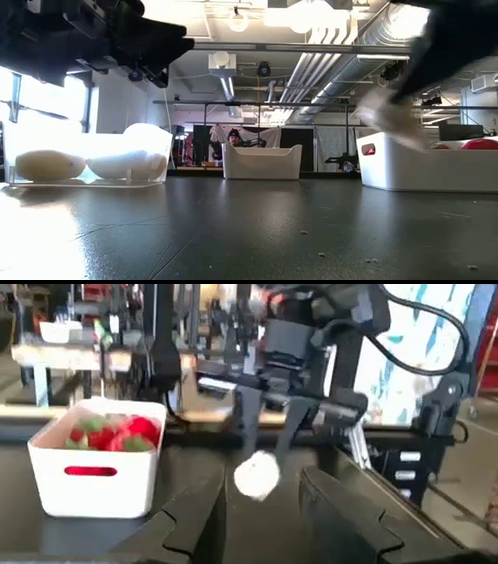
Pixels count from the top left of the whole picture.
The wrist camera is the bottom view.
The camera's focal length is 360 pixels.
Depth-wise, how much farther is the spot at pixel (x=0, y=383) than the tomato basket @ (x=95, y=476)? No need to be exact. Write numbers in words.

three hundred thirty-five centimetres

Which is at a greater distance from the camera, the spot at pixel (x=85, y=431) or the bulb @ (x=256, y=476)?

the spot at pixel (x=85, y=431)

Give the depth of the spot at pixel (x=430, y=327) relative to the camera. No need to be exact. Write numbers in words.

two hundred sixty-five centimetres

